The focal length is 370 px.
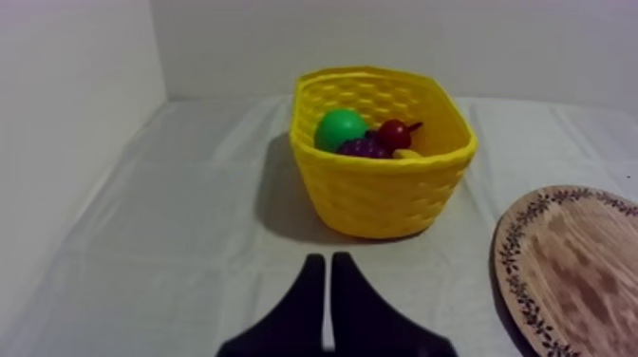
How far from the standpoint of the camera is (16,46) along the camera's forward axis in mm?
290

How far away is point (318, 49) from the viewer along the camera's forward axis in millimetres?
652

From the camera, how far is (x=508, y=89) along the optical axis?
2.140 feet

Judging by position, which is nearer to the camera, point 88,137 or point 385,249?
point 385,249

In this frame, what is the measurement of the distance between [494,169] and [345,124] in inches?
8.61

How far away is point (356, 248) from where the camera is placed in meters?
0.378

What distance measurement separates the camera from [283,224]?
0.412 metres

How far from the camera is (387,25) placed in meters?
0.615

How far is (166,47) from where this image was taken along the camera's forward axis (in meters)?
0.664

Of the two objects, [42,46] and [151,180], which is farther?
[151,180]

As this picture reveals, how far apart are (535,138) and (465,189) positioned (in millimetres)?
217

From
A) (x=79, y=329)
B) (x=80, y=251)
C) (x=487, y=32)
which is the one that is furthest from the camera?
(x=487, y=32)

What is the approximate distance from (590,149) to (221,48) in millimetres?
702

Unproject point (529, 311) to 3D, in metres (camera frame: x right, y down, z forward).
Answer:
(0.192, 0.119, 0.280)

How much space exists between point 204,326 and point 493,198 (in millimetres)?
359

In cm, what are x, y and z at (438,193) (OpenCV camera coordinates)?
(11.7, 1.1, 34.9)

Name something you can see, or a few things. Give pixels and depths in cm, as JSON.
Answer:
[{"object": "pale wall", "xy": [380, 39], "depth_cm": 63.2}, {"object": "grapes", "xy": [365, 146], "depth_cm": 42.2}]

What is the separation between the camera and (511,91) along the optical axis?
2.143 feet
